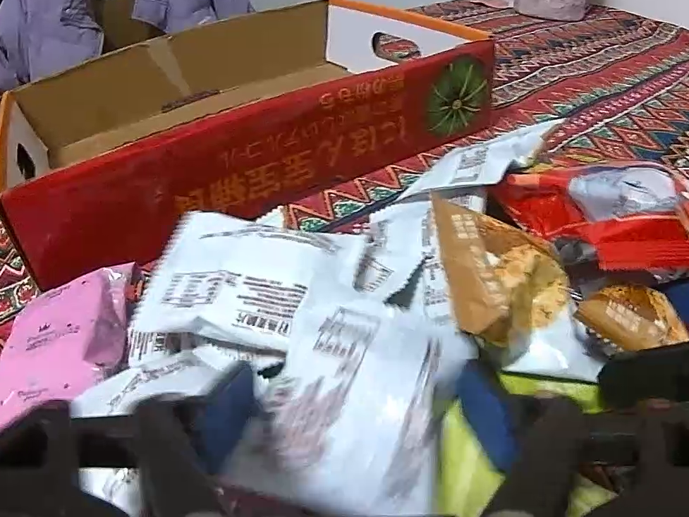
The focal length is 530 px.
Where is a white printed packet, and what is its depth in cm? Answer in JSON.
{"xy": [358, 398], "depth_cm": 14.3}
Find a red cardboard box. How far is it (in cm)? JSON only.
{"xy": [241, 116], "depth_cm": 26.4}
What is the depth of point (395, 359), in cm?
14.9
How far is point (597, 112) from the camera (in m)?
0.403
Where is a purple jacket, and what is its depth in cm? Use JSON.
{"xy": [45, 32], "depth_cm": 90.9}
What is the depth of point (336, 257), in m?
0.192
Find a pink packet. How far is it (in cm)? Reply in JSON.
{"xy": [65, 345], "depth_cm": 18.6}
